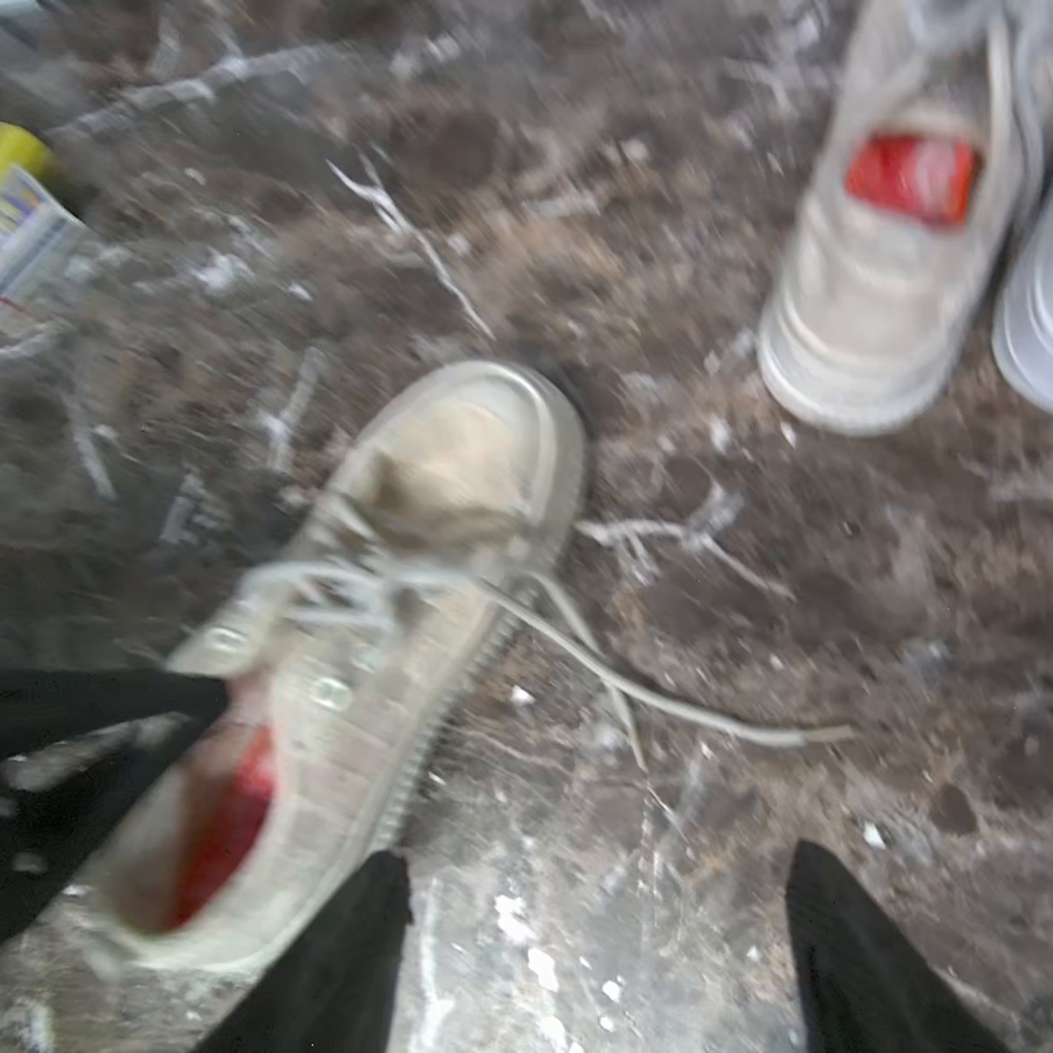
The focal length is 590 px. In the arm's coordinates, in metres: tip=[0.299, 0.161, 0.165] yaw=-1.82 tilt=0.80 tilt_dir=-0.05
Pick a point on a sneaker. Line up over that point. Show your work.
Sneaker: at (957, 75)
Spot straight below the gripper: (667, 799)
Gap right in the image ≈ 0.114 m
Gap up in the image ≈ 0.226 m
Image right, in the arm's axes = (cos(yaw), sin(yaw)) = (cos(-1.82), sin(-1.82)) = (-0.247, -0.969)
Image up, in the arm's axes = (-sin(yaw), cos(yaw)) = (0.969, -0.247)
Move = gap right * image right + gap up * image up = 0.114 * (-0.247, -0.969) + 0.226 * (0.969, -0.247) = (0.191, -0.166) m
Target = tip + move = (0.299, 0.161) + (0.191, -0.166) = (0.490, -0.005) m
Length of the move = sqrt(0.191^2 + (-0.166)^2) = 0.253 m
Lined up already (within 0.02 m)? 0.253 >= 0.02, so no
